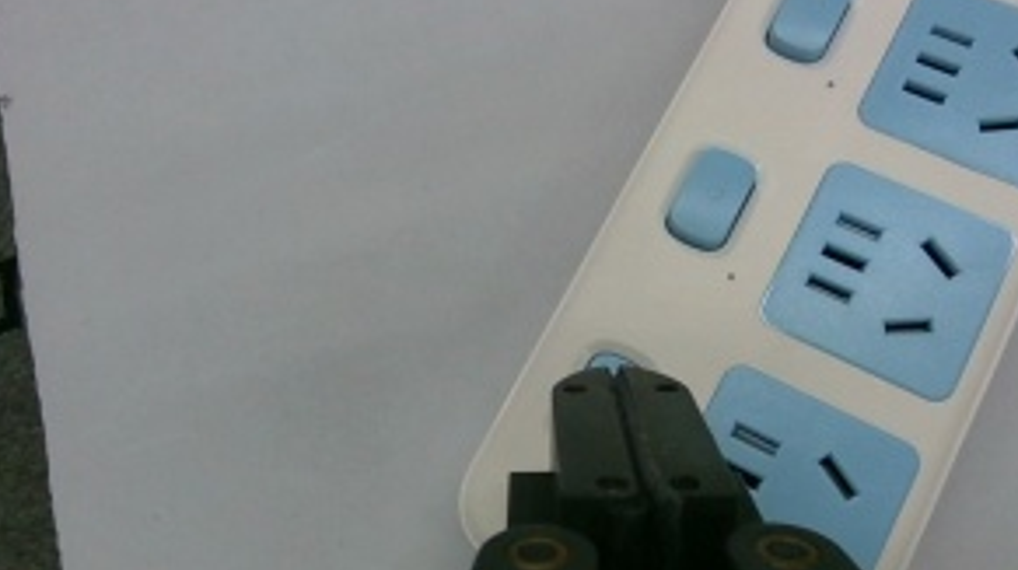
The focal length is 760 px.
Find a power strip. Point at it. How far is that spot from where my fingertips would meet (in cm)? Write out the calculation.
Where the fingertips would meet: pixel (617, 428), depth ≈ 11.4 cm
Power strip: pixel (806, 271), depth ≈ 13.1 cm
Ahead = object depth - fingertip depth = 13.1 - 11.4 = 1.7 cm
Right of the fingertips ≈ 3.4 cm
Down from the fingertips ≈ -2.6 cm
Distance = √(ahead² + right² + down²) = √(1.7² + 3.4² + (-2.6)²) = 4.6 cm
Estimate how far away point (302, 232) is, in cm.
17.7
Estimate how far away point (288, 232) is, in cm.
17.8
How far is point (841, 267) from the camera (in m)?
0.13
